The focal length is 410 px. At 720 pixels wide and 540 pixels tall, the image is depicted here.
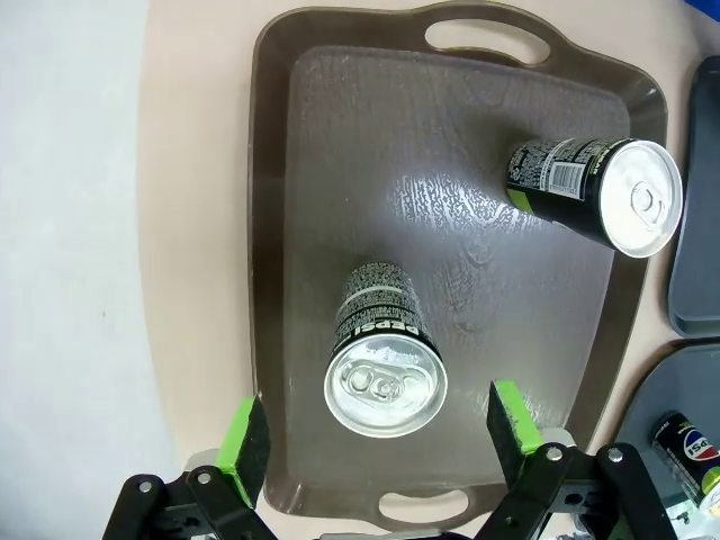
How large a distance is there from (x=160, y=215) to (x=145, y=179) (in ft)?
0.093

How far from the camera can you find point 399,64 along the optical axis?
0.777 feet

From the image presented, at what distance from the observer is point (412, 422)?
0.175 m

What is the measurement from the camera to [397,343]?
0.538 feet

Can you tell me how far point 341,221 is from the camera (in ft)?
0.877

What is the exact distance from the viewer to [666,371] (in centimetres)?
31.7

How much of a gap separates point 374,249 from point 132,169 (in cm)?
18.4

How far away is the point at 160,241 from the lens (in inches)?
10.70

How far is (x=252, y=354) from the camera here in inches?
10.58

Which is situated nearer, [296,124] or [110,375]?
[296,124]

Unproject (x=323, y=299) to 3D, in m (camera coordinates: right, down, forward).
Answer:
(-0.025, 0.017, 0.284)

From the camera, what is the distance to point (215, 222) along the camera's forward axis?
0.268m

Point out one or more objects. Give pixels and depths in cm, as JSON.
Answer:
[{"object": "slim dark Pepsi can", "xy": [383, 366], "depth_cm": 16.7}]

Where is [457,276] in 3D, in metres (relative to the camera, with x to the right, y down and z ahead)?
(0.068, 0.000, 0.280)

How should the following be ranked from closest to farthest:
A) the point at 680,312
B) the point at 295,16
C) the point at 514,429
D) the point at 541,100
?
the point at 514,429 → the point at 295,16 → the point at 541,100 → the point at 680,312

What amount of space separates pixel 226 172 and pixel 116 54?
0.429 ft

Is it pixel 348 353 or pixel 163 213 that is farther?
pixel 163 213

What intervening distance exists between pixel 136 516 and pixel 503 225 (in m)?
0.264
